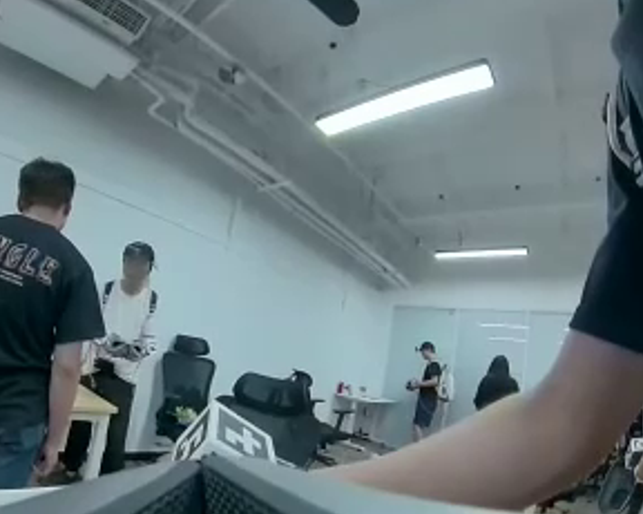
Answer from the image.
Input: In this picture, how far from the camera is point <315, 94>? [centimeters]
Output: 340.6 cm
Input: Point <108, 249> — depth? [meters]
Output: 2.309 m
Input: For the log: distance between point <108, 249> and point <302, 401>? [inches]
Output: 75.8 in
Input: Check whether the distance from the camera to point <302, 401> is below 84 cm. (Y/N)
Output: N
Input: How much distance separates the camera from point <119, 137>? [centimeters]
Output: 245.0 cm
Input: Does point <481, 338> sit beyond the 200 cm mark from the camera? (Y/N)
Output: Y
